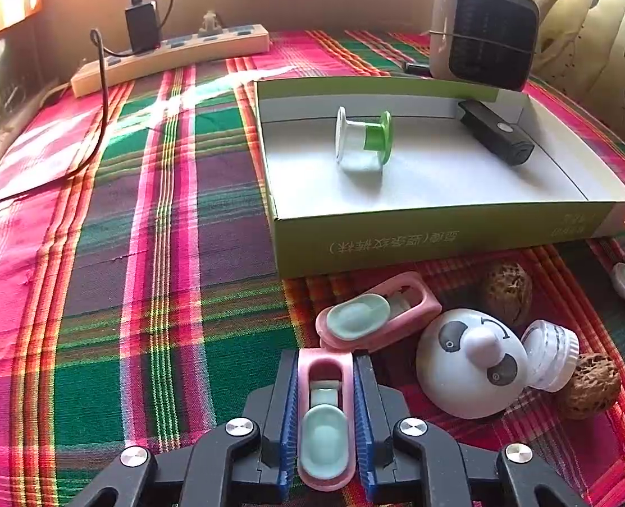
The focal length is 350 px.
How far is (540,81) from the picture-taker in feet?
1.37

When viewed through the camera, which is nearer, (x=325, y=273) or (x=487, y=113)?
(x=325, y=273)

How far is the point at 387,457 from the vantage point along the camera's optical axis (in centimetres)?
6.7

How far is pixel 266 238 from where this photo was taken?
0.17 m

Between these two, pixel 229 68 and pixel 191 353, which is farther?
pixel 229 68

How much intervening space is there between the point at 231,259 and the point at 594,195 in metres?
0.26

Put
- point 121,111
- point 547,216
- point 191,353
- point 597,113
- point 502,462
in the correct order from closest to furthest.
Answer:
1. point 502,462
2. point 191,353
3. point 547,216
4. point 121,111
5. point 597,113

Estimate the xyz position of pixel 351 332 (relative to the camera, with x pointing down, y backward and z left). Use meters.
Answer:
(0.026, -0.113, -0.013)

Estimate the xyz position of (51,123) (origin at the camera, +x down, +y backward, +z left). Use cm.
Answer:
(-14.8, -28.3, 28.9)

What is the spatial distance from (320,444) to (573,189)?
0.26m

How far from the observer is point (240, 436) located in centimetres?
7.1

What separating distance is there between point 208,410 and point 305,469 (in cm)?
4.6

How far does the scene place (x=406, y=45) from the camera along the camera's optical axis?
1.436 feet

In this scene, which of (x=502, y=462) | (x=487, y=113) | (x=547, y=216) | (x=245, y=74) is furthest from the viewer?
(x=245, y=74)

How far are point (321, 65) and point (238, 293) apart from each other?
300 millimetres

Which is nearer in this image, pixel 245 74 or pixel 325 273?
pixel 325 273

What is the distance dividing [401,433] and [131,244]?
0.16 meters

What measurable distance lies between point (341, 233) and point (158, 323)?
3.40 inches

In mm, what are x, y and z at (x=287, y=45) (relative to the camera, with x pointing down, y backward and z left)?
(-277, -400, 35)

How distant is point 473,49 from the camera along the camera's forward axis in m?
0.27

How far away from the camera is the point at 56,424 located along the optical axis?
102 mm

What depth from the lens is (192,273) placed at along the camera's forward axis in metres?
0.15

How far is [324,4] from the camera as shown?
471mm
